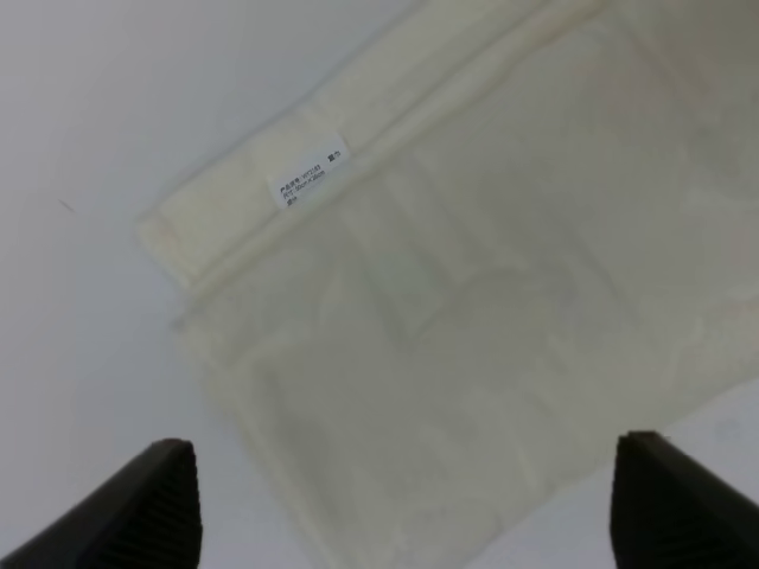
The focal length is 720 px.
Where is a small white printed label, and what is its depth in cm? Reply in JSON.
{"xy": [307, 185], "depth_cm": 23.2}
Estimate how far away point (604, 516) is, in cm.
22.7
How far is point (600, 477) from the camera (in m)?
0.23
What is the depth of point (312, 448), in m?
0.23
